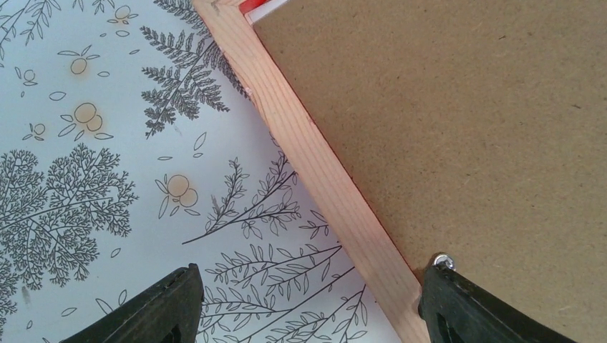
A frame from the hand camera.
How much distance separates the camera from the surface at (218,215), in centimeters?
13.4 centimeters
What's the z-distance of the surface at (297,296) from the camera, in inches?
5.0 inches
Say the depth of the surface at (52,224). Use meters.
0.142 meters
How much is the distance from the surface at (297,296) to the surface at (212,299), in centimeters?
3.6 centimeters
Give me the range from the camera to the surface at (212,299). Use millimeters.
130 millimeters
